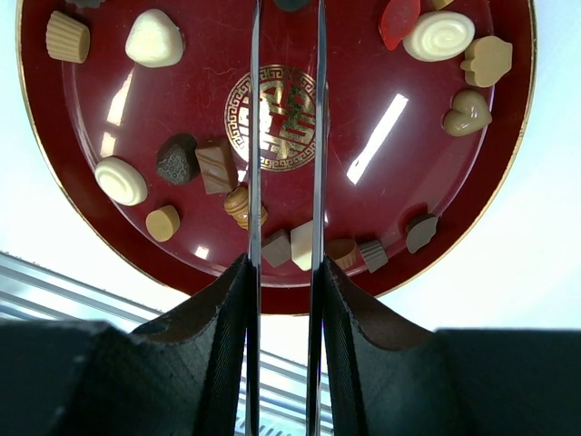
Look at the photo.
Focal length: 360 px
If an object sitting exactly at the photo's centre swapped places with the plate at (396,168), which way would the plate at (396,168) move, right or left?
Answer: Left.
To get the plate at (396,168) out of the picture by the longest sideways route, do I slide it left or right?
Answer: Left.
